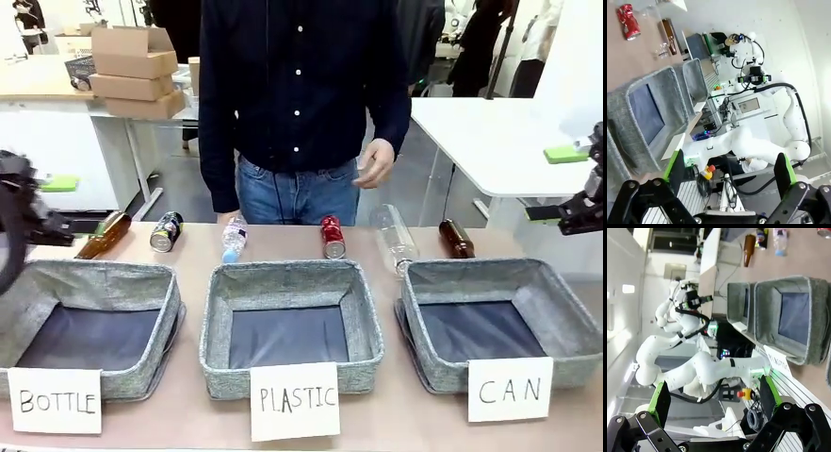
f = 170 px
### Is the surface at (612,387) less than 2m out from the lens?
no

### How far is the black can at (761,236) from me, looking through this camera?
approximately 0.68m

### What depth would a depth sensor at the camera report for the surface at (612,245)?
approximately 2.50m

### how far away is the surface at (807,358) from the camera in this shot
approximately 0.37m

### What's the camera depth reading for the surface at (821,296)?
approximately 0.34m

